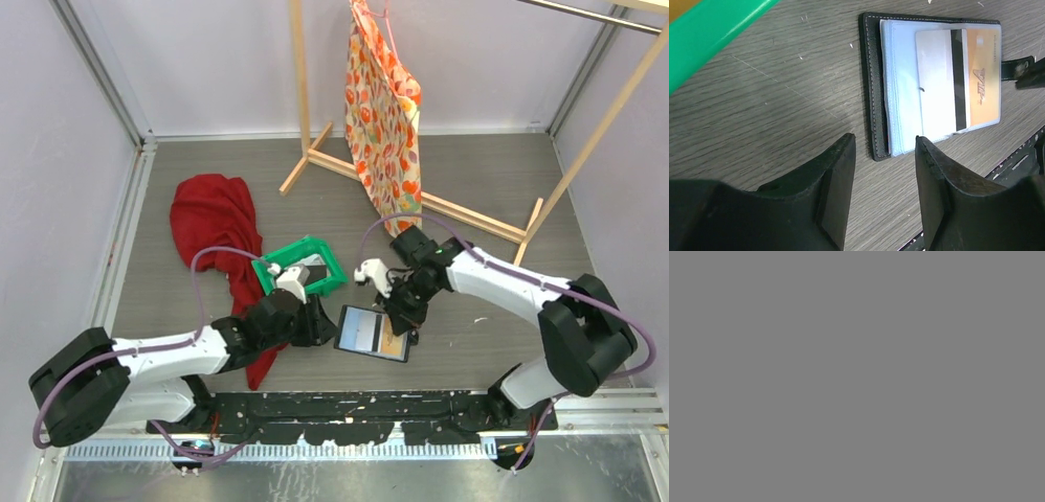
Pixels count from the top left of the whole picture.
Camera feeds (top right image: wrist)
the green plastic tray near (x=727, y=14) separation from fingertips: 101mm
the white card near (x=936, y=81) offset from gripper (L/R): right by 41mm
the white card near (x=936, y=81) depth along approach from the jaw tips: 66mm
